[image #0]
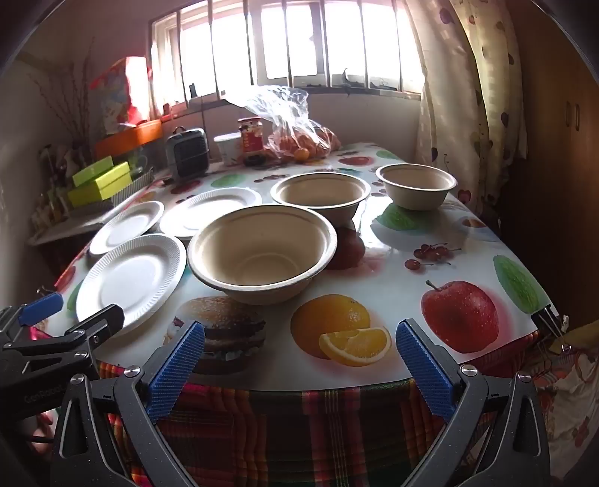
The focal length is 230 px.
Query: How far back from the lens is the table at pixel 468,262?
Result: Approx. 216 millimetres
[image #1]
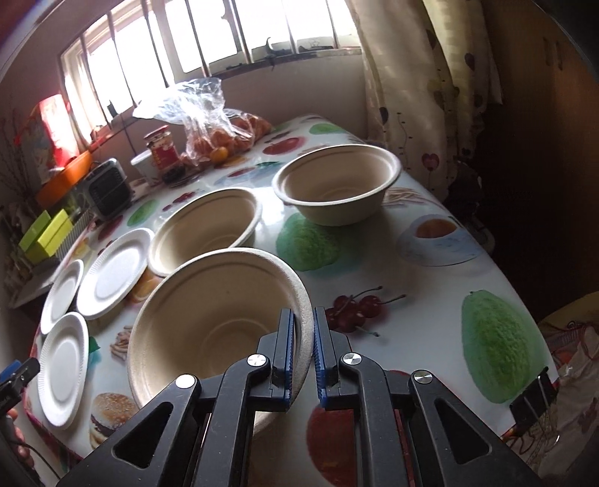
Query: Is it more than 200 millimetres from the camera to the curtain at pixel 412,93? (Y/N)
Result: Y
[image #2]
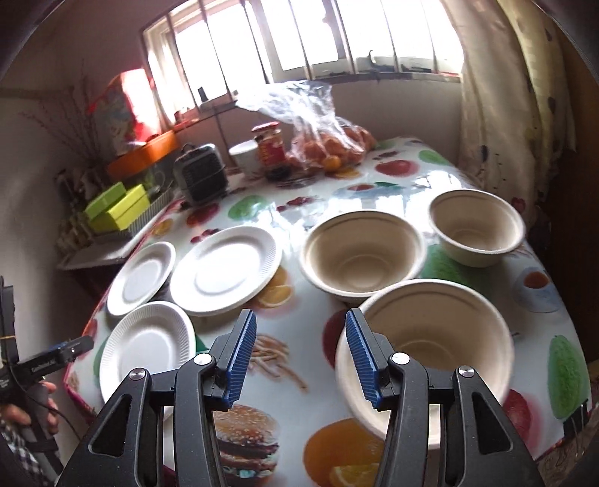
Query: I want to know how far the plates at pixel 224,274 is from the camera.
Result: Approx. 313 millimetres
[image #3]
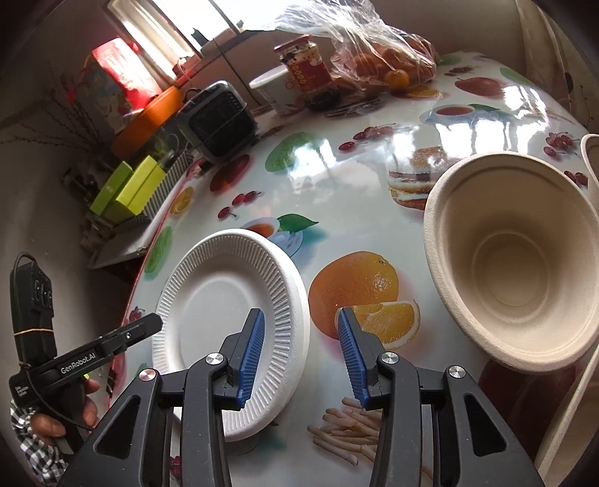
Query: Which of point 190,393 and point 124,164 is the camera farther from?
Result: Point 124,164
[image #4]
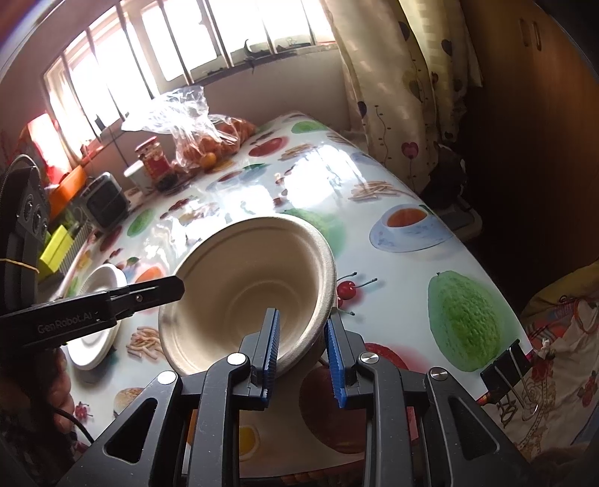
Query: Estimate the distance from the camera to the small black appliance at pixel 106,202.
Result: Approx. 427 millimetres
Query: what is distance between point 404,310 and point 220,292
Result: Approx. 155 millimetres
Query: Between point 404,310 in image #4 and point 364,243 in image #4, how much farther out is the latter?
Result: Approx. 56 millimetres
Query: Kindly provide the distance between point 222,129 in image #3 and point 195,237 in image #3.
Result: Approx. 196 millimetres
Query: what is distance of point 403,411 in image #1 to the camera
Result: Approx. 60 millimetres
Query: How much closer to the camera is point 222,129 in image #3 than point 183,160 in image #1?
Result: 140 millimetres
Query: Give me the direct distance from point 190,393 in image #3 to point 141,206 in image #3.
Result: Approx. 573 millimetres
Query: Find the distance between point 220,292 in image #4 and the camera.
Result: Approx. 187 millimetres
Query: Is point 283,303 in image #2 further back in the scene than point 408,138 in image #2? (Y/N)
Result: N
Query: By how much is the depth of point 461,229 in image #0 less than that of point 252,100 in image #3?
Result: 295 millimetres
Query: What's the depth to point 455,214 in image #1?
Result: Approx. 560 millimetres
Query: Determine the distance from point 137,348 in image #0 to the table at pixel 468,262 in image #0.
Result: Approx. 361 millimetres
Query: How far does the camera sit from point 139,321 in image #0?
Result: Approx. 177 millimetres
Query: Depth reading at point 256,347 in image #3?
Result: Approx. 97 millimetres
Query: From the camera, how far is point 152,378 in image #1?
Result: Approx. 115 millimetres
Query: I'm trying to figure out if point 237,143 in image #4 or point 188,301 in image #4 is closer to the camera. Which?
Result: Point 188,301 in image #4
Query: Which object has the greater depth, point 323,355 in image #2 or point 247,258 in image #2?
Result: Point 247,258 in image #2
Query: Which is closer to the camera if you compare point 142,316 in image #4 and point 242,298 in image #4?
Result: Point 242,298 in image #4
